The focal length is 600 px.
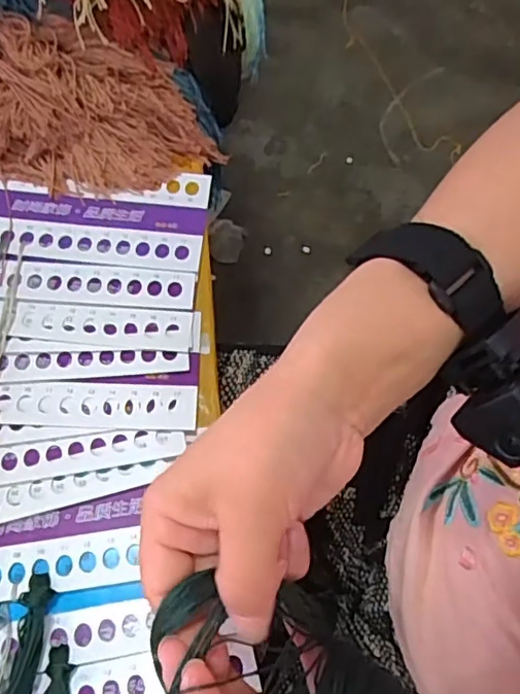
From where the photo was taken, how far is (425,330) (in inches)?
9.70

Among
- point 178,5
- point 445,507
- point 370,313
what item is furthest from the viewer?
point 178,5

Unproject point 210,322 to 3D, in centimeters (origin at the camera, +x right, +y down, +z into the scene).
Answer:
(-3.5, -1.3, 40.1)

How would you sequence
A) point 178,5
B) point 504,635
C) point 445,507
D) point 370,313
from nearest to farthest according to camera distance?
point 370,313
point 504,635
point 445,507
point 178,5

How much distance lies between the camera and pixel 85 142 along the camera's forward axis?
421mm

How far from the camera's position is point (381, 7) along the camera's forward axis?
4.419 ft

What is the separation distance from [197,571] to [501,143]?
22.4 centimetres

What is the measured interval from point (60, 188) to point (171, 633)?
32.3 cm

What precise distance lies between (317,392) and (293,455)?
2.6 centimetres

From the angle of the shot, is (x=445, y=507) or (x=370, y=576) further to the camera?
(x=370, y=576)

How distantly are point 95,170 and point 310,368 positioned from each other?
0.275m

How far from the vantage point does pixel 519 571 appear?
296 millimetres

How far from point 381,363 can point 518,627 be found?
0.516 feet

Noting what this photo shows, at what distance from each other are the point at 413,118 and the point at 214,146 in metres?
0.918

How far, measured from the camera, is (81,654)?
0.300 metres

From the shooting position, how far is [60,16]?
39.5 centimetres

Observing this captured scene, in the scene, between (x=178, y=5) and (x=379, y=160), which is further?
(x=379, y=160)

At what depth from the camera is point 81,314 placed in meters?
0.385

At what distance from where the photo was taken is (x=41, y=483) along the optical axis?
336mm

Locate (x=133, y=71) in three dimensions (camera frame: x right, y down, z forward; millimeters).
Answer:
(-87, -181, 420)

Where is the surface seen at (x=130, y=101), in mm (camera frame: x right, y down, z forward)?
(-90, -162, 421)

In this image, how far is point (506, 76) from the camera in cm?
121.2

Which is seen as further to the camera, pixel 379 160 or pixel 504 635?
pixel 379 160
